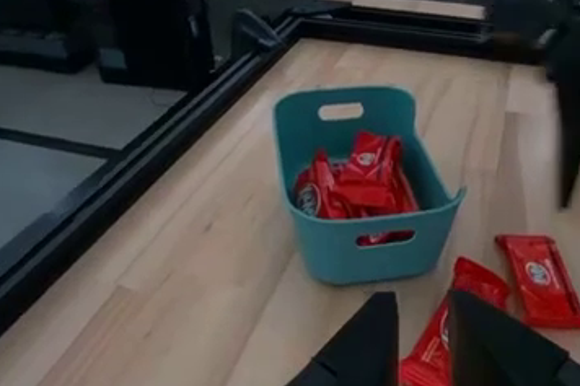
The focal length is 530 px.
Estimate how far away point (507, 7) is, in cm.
24.0
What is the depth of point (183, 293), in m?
0.312
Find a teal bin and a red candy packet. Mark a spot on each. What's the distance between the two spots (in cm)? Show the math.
Teal bin: pixel (342, 263), depth ≈ 30.1 cm
Red candy packet: pixel (553, 310), depth ≈ 29.8 cm
Difference across the image ≈ 12.2 cm
Depth difference = 30.1 - 29.8 = 0.3 cm
Total distance = sqrt(difference across the image^2 + depth difference^2) = sqrt(12.2^2 + 0.3^2) = 12.2 cm
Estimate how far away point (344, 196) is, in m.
0.330
